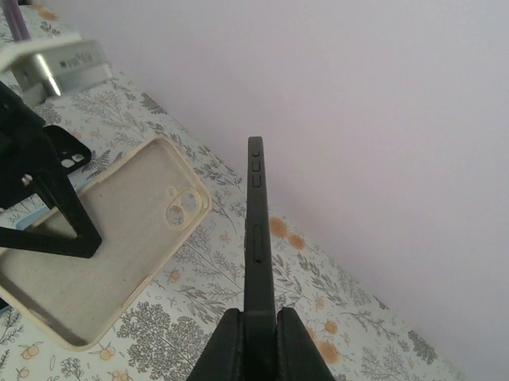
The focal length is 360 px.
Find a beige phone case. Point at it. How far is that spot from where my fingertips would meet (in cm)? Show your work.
Where the fingertips would meet: at (264, 330), depth ≈ 9.5 cm
Beige phone case: at (146, 202), depth ≈ 26.4 cm
Forward = object depth - fingertip depth = 26.4 - 9.5 = 16.9 cm
Right of the fingertips ≈ -8.4 cm
Down from the fingertips ≈ -3.5 cm
Distance = √(forward² + right² + down²) = √(16.9² + (-8.4)² + (-3.5)²) = 19.2 cm
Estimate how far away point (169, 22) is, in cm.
54.9
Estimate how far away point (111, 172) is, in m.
0.241
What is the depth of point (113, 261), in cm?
24.4
